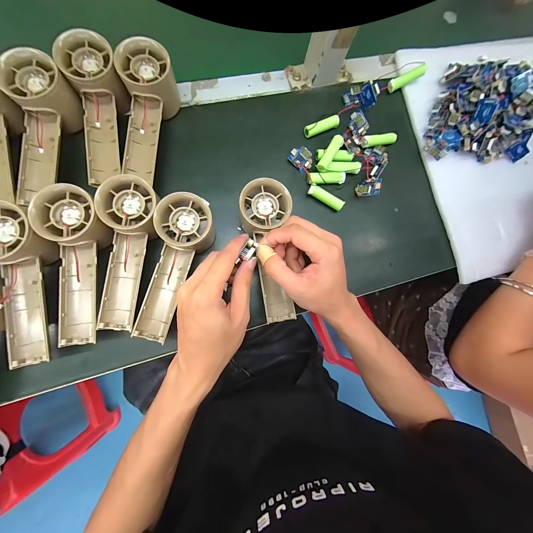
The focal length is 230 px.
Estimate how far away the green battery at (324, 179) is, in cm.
30.8
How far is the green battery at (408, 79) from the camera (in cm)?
33.6
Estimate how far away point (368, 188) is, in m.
0.301
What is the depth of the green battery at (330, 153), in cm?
30.1
